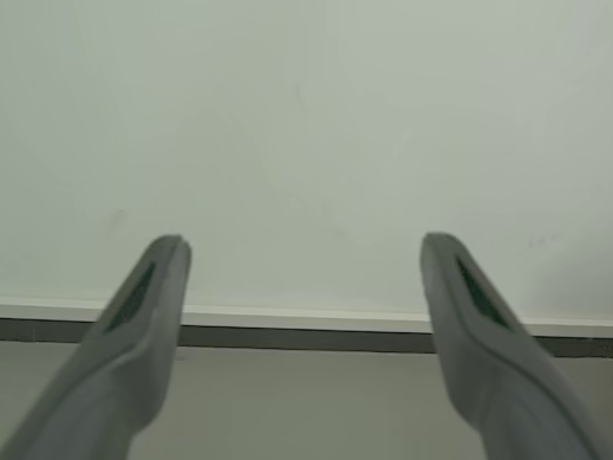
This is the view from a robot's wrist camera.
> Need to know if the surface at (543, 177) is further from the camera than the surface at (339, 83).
yes
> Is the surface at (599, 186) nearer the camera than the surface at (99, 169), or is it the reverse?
surface at (99, 169)
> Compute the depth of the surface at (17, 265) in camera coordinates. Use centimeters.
70.7
